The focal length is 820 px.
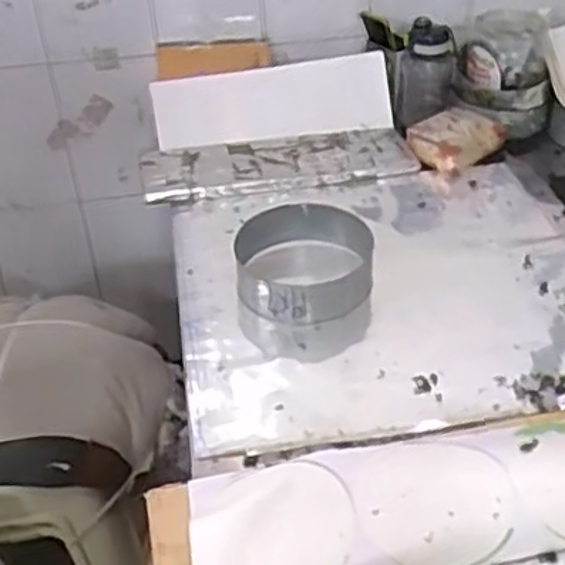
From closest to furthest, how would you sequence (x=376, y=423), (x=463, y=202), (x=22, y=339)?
(x=376, y=423)
(x=22, y=339)
(x=463, y=202)

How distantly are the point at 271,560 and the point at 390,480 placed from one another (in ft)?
0.47

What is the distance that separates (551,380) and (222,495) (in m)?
0.44

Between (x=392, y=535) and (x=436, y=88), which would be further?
(x=436, y=88)

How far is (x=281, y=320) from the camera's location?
111.5 cm

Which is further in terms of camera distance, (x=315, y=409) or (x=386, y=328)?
(x=386, y=328)

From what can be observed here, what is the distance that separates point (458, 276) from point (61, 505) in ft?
2.15

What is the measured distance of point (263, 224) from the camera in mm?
1174

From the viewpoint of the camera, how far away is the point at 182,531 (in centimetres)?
82.8

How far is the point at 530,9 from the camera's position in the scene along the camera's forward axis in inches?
62.95

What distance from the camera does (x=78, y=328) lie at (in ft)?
4.41

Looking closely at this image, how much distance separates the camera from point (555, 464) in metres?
0.85

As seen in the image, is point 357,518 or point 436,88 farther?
point 436,88

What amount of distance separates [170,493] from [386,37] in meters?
0.98

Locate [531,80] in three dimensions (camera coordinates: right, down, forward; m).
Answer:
(0.450, -0.365, 1.468)

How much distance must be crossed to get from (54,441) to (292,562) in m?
0.50

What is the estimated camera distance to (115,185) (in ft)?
5.58

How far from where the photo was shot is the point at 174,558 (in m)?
0.81

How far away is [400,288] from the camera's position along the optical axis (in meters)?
1.16

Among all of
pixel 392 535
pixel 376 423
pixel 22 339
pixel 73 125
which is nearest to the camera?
pixel 392 535

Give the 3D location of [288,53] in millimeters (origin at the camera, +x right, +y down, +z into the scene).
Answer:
(11, -441, 1573)

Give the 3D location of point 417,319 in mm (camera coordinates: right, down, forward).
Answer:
(184, 50, 1116)

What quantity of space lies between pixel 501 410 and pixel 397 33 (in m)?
0.83
